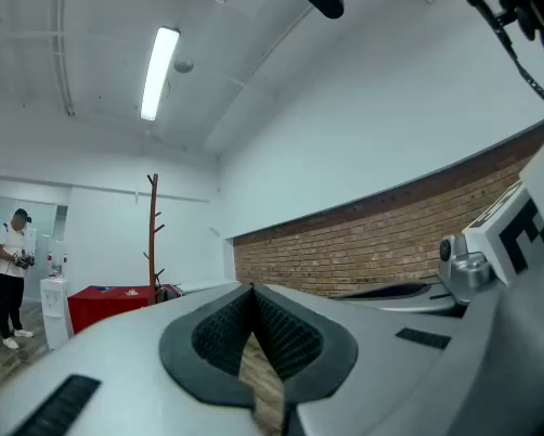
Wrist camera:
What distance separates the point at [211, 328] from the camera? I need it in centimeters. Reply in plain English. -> The distance between the camera and the point at [211, 328] comes out to 7 cm.
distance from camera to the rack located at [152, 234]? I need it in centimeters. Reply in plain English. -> The depth of the rack located at [152, 234] is 84 cm.
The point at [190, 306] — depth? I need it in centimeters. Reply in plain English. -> The z-distance from the camera to the point at [190, 306] is 7 cm.
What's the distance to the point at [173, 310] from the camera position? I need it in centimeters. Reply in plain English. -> Relative to the camera, the point at [173, 310] sits at a depth of 7 cm.
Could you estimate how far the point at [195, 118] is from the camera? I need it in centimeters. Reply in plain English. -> The point at [195, 118] sits 210 cm from the camera.
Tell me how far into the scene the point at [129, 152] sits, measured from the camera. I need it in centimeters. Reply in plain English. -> The distance between the camera and the point at [129, 152] comes out to 192 cm.
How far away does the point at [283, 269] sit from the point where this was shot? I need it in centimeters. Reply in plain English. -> The point at [283, 269] is at a depth of 187 cm.
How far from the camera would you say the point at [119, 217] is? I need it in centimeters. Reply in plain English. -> In this image, the depth of the point at [119, 217] is roughly 175 cm.
